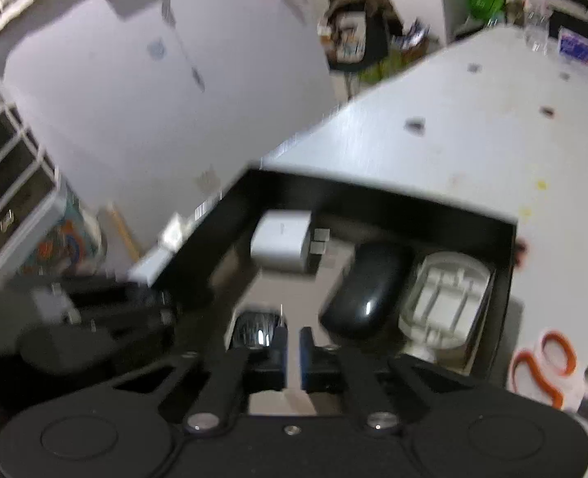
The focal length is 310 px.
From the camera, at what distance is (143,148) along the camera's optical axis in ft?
3.02

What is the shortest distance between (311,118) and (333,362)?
1.37 meters

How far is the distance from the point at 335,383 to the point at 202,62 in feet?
3.59

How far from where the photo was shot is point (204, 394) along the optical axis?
6.2 cm

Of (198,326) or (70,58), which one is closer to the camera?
(198,326)

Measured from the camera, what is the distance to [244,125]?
3.706ft

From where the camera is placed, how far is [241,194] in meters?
0.24

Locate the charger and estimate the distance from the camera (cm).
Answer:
(282, 239), 23.2 cm

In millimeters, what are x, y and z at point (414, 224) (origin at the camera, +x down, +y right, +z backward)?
(-11, 80, -191)

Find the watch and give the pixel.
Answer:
(256, 327)

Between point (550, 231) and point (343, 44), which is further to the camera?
point (343, 44)

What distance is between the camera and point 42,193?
57.5 cm

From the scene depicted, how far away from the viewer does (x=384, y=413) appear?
5.4cm

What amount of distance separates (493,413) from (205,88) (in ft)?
3.71

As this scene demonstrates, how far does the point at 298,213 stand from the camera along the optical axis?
247mm

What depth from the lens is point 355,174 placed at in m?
0.30

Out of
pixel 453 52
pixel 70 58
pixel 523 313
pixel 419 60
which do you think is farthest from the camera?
pixel 419 60

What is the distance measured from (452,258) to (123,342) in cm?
19.5

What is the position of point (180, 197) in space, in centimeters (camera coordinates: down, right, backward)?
(-16.1, -43.5, -110.6)
